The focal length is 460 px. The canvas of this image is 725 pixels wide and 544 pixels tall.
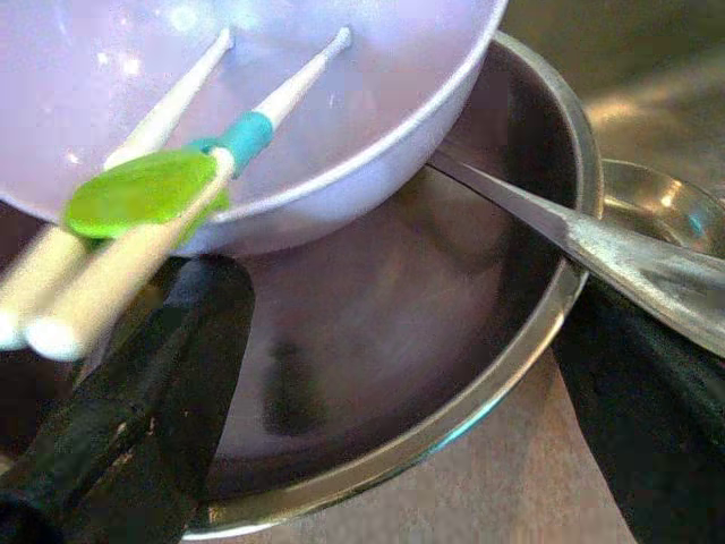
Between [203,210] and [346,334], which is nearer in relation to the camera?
[203,210]

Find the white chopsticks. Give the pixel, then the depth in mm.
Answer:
(80, 283), 58 mm

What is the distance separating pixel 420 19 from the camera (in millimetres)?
128

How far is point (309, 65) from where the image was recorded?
126 mm

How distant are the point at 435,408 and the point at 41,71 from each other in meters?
0.144

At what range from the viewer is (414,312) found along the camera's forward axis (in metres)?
0.124

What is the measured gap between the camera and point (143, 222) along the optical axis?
2.56 inches

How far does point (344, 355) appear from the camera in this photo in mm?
121

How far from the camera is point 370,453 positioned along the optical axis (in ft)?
0.239

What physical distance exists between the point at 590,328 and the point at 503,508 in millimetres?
63

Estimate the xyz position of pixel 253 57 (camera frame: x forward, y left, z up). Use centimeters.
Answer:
(15.4, 3.8, 7.3)

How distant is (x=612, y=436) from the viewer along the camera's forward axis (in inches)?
2.77

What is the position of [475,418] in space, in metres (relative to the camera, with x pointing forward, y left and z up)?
(0.072, -0.017, -0.023)

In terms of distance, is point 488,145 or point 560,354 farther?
point 488,145

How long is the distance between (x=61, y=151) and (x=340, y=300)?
0.287ft

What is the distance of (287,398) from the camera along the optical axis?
0.372 feet

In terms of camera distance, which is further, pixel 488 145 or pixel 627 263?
pixel 488 145

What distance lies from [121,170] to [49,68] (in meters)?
0.090
